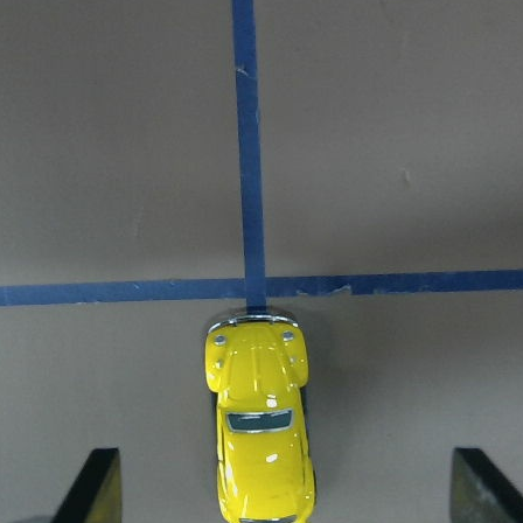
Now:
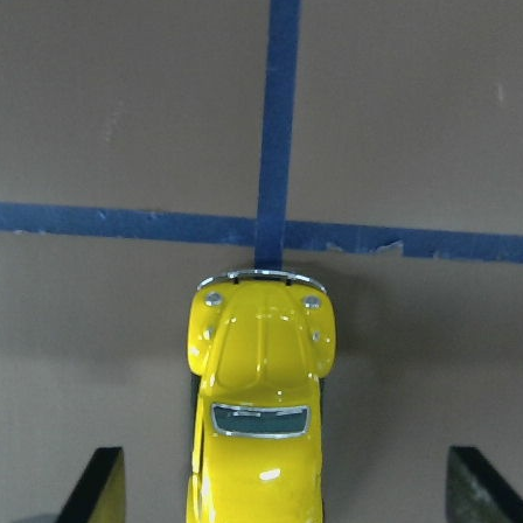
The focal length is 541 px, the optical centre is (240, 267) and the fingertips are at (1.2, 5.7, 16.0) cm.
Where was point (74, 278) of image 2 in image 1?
[121, 332]
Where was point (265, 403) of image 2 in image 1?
[262, 408]
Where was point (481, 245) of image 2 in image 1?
[407, 282]
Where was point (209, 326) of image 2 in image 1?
[219, 358]
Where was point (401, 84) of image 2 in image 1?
[335, 177]
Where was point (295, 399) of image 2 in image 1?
[283, 404]
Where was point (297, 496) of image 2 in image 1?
[290, 470]
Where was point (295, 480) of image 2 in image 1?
[288, 459]
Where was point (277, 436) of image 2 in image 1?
[273, 430]
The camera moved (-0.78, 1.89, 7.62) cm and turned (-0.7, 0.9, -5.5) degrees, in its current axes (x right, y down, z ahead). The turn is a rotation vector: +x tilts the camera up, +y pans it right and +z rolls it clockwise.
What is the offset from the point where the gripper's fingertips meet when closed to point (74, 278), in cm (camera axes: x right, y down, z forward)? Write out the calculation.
Match in image 1: (121, 332)
Lens distortion: small
Without the rotation = (121, 332) rotated by (0.7, -0.9, 5.5) degrees = (107, 313)
Parallax in y = 313 − 278 = 35 px
Pixels from centre = 313 − 267 = 46 px
Depth = (focal length × move down − pixels from centre × move ahead) / parallax = (541 × 1.89 − 46 × 7.62) / 35 = (1022.49 − 350.52) / 35 = 671.97 / 35 = 19.2 cm
Right of the camera = (x − centre x) × depth / focal length = (74 − 240) × 19.2 / 541 = -5.9 cm
Down from the camera = (y − centre y) × depth / focal length = (278 − 267) × 19.2 / 541 = 0.4 cm
From the fingertips = (right, down, depth) − fingertips = (-5.9, 0.4, 19.2) − (1.2, 5.7, 16.0) = (-7.1, -5.3, 3.2) cm
Between the fingers? no
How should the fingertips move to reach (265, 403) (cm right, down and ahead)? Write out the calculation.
Match in image 1: (262, 408)
Lens distortion: small
Without the rotation = (262, 408) rotated by (0.7, -0.9, 5.5) degrees = (240, 402)
Parallax in x = 240 − 265 = -25 px
Pixels from centre = 240 − 240 = 0 px
Depth = (focal length × move right − pixels from centre × move ahead) / parallax = (541 × (-0.78) − 0 × 7.62) / (-25) = (-421.98 − 0) / (-25) = -421.98 / (-25) = 16.9 cm
Right of the camera = (x − centre x) × depth / focal length = (265 − 240) × 16.9 / 541 = 0.8 cm
Down from the camera = (y − centre y) × depth / focal length = (403 − 267) × 16.9 / 541 = 4.2 cm
From the fingertips = (right, down, depth) − fingertips = (0.8, 4.2, 16.9) − (1.2, 5.7, 16.0) = (-0.4, -1.5, 0.9) cm
Between the fingers? maybe
